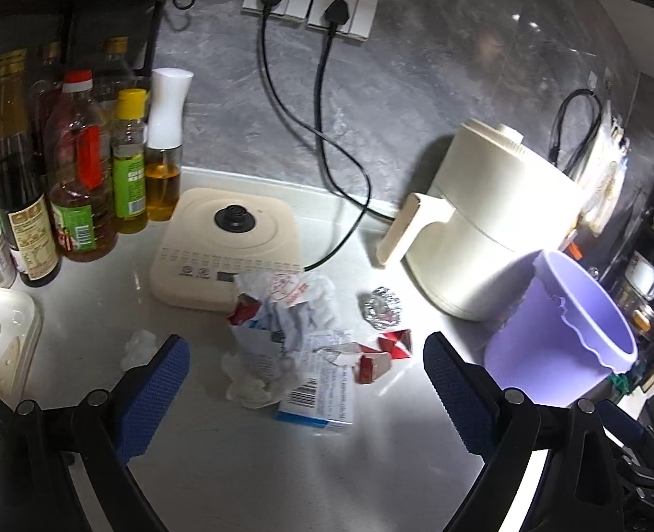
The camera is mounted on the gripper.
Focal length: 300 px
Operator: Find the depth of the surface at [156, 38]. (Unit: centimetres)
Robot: 26.1 centimetres.
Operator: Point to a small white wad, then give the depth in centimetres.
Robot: [138, 347], 20.7 centimetres
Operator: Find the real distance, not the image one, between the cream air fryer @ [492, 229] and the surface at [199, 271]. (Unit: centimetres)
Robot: 34.5 centimetres.
